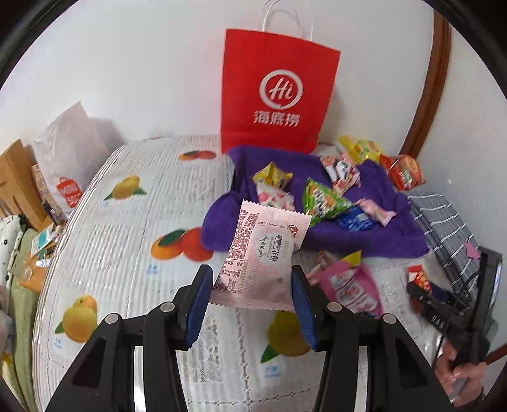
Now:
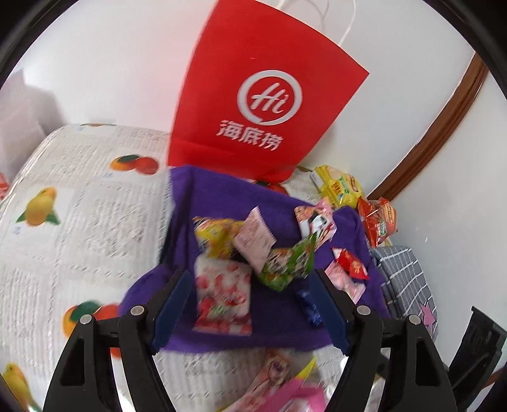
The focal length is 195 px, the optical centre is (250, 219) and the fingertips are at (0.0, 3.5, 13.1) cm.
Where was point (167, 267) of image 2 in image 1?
[237, 193]
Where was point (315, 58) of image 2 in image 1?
[300, 54]
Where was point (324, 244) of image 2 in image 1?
[353, 186]
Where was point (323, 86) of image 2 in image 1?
[313, 71]
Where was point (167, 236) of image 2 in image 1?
[233, 181]
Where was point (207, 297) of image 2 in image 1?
[267, 204]
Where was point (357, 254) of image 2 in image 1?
[384, 192]
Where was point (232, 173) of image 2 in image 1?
[271, 147]
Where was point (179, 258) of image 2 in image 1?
[244, 195]
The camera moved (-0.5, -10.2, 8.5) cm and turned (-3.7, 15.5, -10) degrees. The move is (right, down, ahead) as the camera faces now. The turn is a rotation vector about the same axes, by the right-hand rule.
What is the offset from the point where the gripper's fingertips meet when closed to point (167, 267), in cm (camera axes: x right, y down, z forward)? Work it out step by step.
Match in image 1: (237, 193)
Lens distortion: small
Corrected for the turn = (237, 193) rotated by (3.7, -15.5, 10) degrees = (188, 171)
Disparity in y = 171 − 267 = -96 px
Pixels from centre = 171 − 219 = -48 px
Depth = (focal length × move down − pixels from centre × move ahead) / disparity = (195 × (-10.2) − (-48) × 8.5) / (-96) = (-1989 − (-408)) / (-96) = -1581 / (-96) = 16.5 cm
Right of the camera ≈ -7.6 cm
Down from the camera ≈ 4.4 cm
Offset = (right, down, depth) − fingertips = (-7.6, 4.4, 16.5) − (0.0, 3.5, 13.1) = (-7.6, 0.9, 3.4) cm
Between the fingers? no
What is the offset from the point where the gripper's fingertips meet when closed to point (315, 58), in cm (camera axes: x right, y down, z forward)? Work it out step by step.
Match in image 1: (300, 54)
Lens distortion: too large to triangulate
Estimated depth ≈ 16.8 cm
Right of the camera ≈ 8.1 cm
Down from the camera ≈ -19.8 cm
Offset = (right, down, depth) − fingertips = (8.1, -19.8, 16.8) − (0.0, 3.5, 13.1) = (8.1, -23.3, 3.7) cm
Between the fingers? no
